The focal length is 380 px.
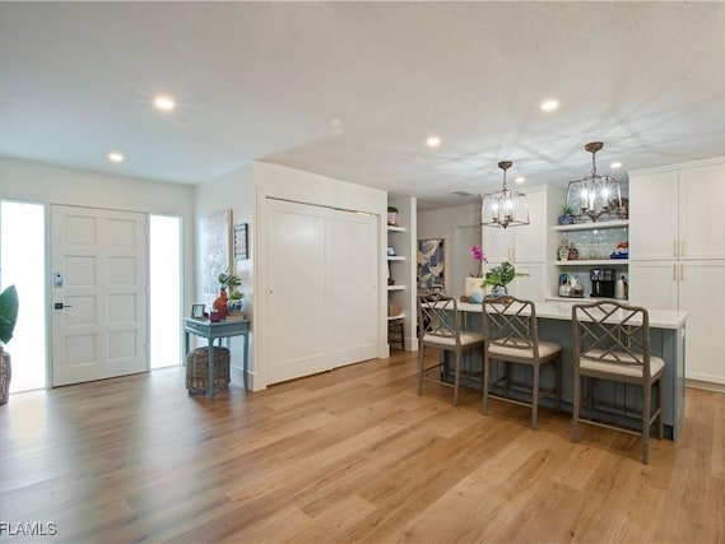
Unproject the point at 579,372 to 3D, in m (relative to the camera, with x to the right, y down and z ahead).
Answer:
(1.59, 0.74, 2.75)

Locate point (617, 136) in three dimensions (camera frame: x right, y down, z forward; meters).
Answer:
(2.22, -1.18, 3.25)

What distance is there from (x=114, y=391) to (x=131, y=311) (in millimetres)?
1080

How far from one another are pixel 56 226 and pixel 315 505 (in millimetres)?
4256

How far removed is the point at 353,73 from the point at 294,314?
113 inches

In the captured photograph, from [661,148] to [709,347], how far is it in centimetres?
215

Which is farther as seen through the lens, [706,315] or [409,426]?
[706,315]

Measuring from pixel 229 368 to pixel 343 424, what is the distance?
1.81 meters

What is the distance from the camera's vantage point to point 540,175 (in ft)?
15.1

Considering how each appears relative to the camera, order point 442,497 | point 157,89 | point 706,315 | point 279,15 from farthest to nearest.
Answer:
point 706,315 > point 157,89 > point 442,497 > point 279,15

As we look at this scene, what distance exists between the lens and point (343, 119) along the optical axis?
2.97 metres

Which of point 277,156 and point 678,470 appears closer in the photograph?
point 678,470

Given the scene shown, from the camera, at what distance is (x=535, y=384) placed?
9.68ft

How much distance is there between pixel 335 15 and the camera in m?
1.77

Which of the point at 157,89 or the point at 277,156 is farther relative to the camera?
the point at 277,156

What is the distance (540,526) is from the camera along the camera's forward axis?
186 centimetres

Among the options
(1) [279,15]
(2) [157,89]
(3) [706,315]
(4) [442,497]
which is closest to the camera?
(1) [279,15]

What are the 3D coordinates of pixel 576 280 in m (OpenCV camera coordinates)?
(2.95, 0.12, 5.15)

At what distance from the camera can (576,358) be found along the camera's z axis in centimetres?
276

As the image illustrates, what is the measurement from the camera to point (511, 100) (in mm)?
2594

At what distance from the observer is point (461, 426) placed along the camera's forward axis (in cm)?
307

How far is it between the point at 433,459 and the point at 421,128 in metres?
2.51

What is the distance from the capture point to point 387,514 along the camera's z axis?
6.57 feet
